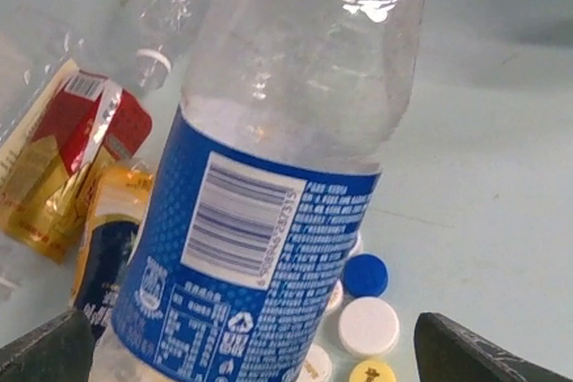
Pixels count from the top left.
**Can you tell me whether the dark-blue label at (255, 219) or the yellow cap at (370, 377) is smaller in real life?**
the yellow cap

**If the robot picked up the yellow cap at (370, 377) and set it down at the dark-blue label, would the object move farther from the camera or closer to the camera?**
closer

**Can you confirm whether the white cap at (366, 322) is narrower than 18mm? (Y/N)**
N

